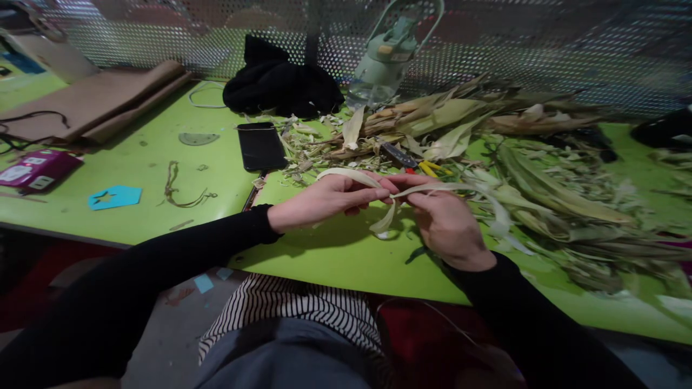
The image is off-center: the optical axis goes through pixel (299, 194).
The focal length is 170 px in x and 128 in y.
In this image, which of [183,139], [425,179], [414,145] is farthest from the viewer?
[183,139]

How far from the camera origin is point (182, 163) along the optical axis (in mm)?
329

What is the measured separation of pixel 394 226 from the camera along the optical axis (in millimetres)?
262

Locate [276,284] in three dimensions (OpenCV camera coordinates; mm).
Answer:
(-61, 321, 458)

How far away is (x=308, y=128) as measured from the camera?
1.224ft

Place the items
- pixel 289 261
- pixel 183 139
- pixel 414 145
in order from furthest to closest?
pixel 183 139, pixel 414 145, pixel 289 261

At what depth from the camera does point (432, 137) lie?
35.8 centimetres

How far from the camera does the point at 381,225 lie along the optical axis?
208 millimetres

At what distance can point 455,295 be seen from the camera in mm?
217

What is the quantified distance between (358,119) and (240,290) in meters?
0.606

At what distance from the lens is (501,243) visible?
0.255 m

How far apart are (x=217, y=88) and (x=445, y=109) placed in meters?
0.558

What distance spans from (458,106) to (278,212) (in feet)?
1.436

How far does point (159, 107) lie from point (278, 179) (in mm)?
400

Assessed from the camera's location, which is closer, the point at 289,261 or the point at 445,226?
the point at 445,226

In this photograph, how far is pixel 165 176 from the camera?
11.97 inches

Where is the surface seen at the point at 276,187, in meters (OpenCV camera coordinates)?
(-0.039, -0.013, 0.297)

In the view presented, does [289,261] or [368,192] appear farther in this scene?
[289,261]

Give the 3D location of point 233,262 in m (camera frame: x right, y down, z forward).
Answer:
(-0.089, 0.124, 0.232)

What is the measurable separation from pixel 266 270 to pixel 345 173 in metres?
0.192

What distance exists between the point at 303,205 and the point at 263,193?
13.9cm

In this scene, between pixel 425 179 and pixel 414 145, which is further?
pixel 414 145

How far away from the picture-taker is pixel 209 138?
1.197 ft
